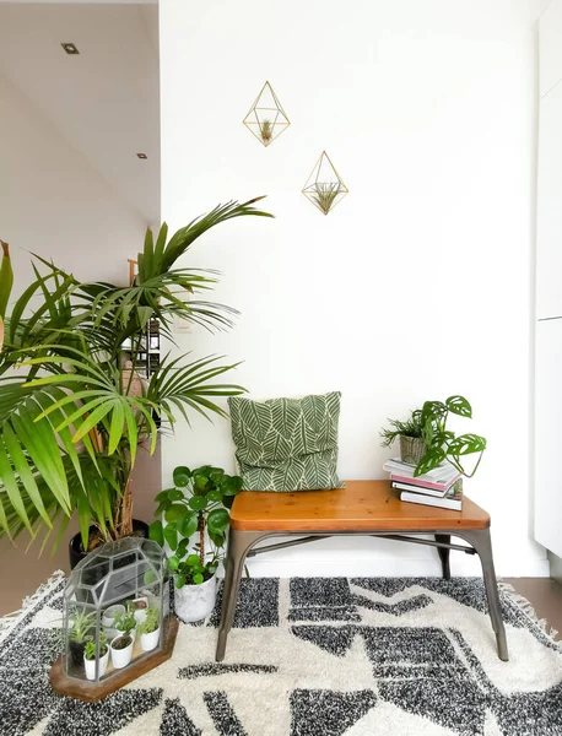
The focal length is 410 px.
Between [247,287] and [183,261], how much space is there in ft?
1.00

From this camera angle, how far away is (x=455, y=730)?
1.07 m

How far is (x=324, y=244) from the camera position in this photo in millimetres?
1806

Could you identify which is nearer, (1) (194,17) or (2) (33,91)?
(1) (194,17)

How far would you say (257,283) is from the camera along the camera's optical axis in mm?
1810

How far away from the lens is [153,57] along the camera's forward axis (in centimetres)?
290

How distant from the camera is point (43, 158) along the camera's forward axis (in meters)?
4.12

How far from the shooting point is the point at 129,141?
166 inches

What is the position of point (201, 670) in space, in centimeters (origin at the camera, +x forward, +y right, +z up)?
(126, -24, -93)

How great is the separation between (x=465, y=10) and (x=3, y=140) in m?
3.68

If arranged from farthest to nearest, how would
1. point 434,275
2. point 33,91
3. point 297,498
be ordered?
point 33,91 > point 434,275 > point 297,498

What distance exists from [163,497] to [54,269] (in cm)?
86

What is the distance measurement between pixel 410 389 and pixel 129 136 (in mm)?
3927

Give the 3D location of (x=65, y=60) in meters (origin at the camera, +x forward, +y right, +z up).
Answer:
(3.03, -1.59, 2.26)

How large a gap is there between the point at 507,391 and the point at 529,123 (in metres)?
1.18

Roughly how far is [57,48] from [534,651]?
425cm

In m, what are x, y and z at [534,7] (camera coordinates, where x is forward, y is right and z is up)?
(1.77, 1.09, 1.55)

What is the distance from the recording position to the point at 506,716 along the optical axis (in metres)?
1.10

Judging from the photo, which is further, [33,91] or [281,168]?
[33,91]

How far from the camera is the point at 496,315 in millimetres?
1822

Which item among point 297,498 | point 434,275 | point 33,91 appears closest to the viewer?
point 297,498

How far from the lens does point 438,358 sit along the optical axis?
1.83 m
